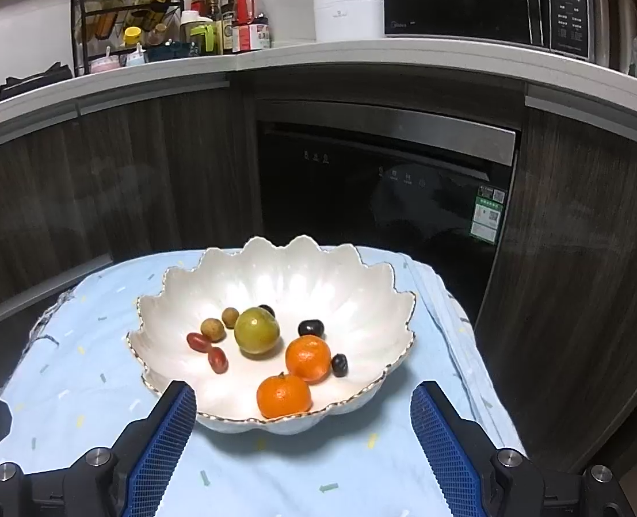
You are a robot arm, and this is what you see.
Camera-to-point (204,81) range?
70.4 cm

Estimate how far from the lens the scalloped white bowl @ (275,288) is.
44.9 cm

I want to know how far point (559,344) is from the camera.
45.0 cm

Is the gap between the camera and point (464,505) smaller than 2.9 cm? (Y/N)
N

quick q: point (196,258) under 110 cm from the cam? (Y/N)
Y

